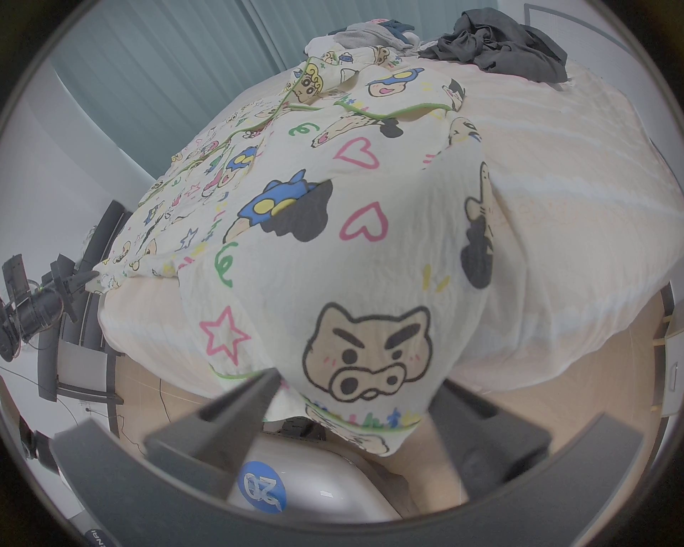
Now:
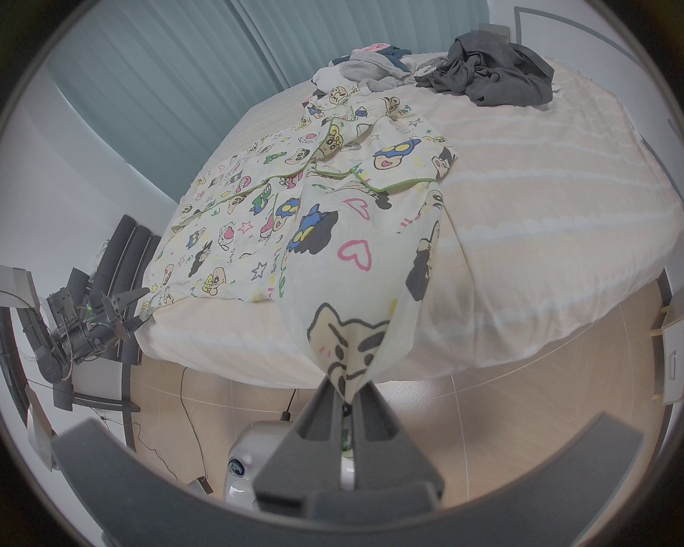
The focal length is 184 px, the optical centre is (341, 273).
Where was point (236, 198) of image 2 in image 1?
[196, 163]
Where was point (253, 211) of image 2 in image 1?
[207, 171]
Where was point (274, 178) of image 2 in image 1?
[238, 133]
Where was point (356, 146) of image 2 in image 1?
[341, 94]
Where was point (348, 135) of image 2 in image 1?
[329, 78]
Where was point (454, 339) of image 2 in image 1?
[487, 362]
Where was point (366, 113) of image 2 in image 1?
[351, 59]
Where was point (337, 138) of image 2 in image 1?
[315, 79]
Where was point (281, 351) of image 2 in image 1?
[204, 358]
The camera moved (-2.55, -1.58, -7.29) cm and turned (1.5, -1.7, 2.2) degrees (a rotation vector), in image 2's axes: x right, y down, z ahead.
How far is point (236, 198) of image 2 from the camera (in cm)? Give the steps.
In image 1: (196, 163)
Lens distortion: too large to triangulate
Depth by eye ≈ 28.3 cm
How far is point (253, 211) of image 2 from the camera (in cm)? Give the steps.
In image 1: (207, 171)
Lens distortion: too large to triangulate
Depth by eye ≈ 24.5 cm
